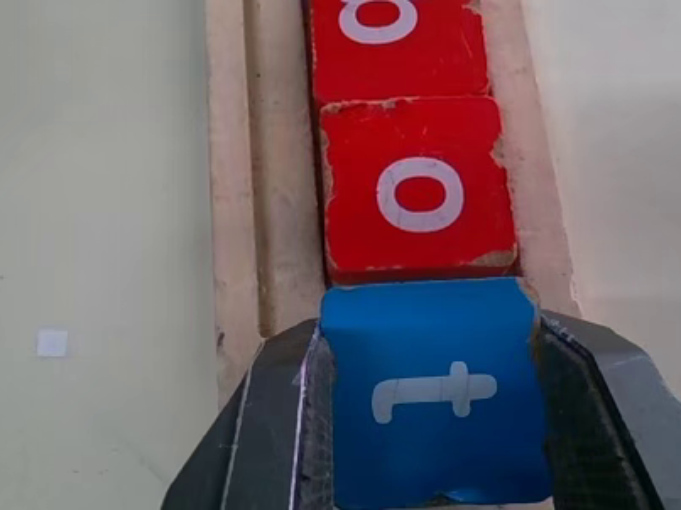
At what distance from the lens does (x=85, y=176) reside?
123 mm

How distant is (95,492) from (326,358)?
0.046 meters

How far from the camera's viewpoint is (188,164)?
0.123m

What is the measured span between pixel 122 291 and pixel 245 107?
0.124ft

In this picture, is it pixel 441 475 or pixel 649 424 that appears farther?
pixel 441 475

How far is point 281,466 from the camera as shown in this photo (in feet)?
0.210

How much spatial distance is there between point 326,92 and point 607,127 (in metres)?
0.051

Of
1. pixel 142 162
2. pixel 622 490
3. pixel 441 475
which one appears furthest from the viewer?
pixel 142 162

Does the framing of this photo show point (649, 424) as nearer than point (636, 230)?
Yes

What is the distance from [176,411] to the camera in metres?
0.108

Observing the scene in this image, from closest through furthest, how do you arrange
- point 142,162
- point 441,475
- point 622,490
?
point 622,490 → point 441,475 → point 142,162

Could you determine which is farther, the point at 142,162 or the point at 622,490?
the point at 142,162

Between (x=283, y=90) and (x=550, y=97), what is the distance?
0.047 metres

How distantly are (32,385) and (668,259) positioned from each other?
107 mm

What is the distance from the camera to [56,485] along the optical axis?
0.105m

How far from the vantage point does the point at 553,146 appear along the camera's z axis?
4.58 inches

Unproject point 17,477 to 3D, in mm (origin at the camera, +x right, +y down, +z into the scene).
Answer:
(-52, 36, 106)

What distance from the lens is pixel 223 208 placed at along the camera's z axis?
0.108 meters

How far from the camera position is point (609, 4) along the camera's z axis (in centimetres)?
12.4

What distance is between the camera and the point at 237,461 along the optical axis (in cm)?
6.5

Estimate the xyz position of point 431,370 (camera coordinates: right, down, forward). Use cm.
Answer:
(1.3, 1.6, 9.1)

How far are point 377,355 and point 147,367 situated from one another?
0.139ft

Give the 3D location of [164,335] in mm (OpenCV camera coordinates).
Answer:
(-29, 14, 113)
